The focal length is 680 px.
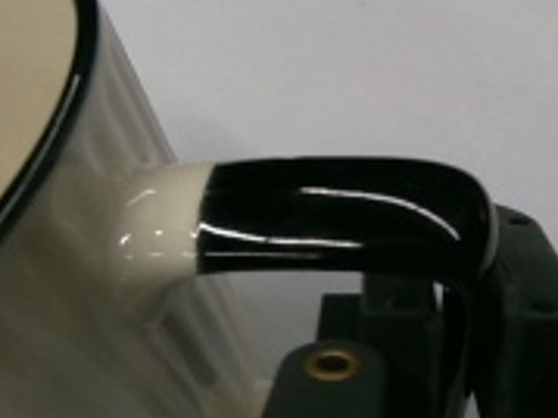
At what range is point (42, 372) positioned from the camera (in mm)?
64

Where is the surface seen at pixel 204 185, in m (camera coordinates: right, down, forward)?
(-0.007, -0.002, 0.069)

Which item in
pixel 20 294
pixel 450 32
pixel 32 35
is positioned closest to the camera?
pixel 20 294

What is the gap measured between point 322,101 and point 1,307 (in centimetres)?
14.6

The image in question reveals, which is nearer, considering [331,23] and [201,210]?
[201,210]

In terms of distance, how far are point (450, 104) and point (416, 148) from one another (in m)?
0.018

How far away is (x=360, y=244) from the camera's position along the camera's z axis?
58 mm

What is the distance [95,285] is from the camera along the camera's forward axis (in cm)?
6.6

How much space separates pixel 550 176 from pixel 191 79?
0.109 meters

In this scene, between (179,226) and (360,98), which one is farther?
(360,98)

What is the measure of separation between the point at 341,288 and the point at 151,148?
3.44 inches

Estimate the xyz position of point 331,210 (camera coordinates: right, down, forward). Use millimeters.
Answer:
(5, 0, 62)

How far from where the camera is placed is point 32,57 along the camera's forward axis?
0.338ft

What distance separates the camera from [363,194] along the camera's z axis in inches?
2.38

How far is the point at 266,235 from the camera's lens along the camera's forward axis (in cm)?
6.6

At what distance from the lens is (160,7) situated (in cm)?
23.5

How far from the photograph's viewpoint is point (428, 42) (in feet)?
0.659

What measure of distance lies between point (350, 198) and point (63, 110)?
2.6 cm

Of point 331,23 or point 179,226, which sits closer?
point 179,226

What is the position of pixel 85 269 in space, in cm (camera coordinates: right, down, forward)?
(-1.7, 0.5, 6.4)

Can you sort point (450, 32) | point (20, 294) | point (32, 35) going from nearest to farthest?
point (20, 294)
point (32, 35)
point (450, 32)

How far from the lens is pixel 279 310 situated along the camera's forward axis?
15.6 centimetres
